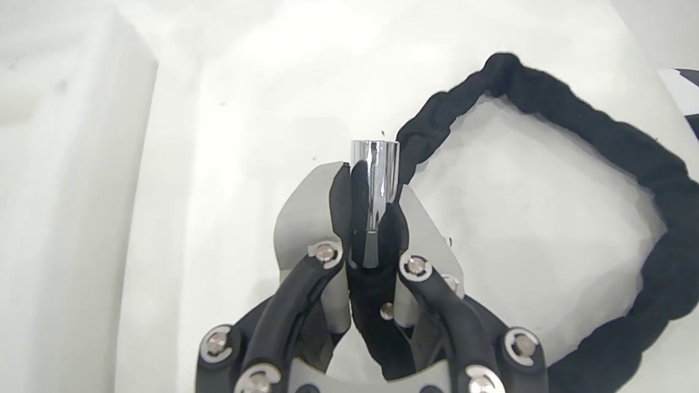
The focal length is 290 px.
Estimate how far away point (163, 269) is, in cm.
15.8
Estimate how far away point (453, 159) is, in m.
0.19
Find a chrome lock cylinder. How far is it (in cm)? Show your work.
Location: (373, 173)
Edges: (369, 268), (375, 140)
Apparent size = sqrt((375 - 369)**2 + (268 - 140)**2) = 128 px
True size ~ 4.9 cm
Distance from the camera = focal length * true size / apparent size = 290 * 4.9 / 128 = 11.1 cm
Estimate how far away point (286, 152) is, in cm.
18.7
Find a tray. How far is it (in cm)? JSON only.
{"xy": [60, 81], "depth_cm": 17.0}
